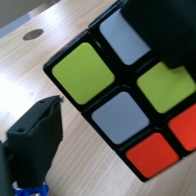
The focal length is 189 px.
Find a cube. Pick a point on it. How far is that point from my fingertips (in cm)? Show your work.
Where the fingertips would meet: pixel (127, 115), depth: about 11.2 cm
Cube: pixel (161, 93), depth: about 8.0 cm
Forward = object depth - fingertip depth = 8.0 - 11.2 = -3.2 cm
Right of the fingertips: about 1.1 cm
Down from the fingertips: about -1.1 cm
Straight-line distance = sqrt(forward^2 + right^2 + down^2) = sqrt((-3.2)^2 + 1.1^2 + (-1.1)^2) = 3.6 cm
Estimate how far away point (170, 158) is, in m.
0.090
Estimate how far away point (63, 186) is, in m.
0.175
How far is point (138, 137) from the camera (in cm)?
8.7
